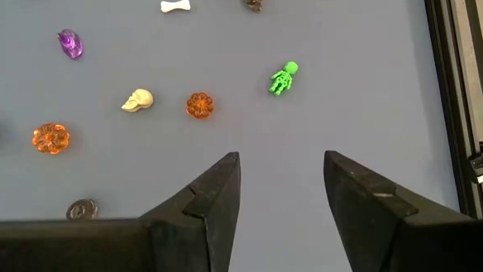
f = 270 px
Does the orange pumpkin located at x=199, y=105 lie closer than 25 cm to the tips of the claw? True or false?
Answer:
true
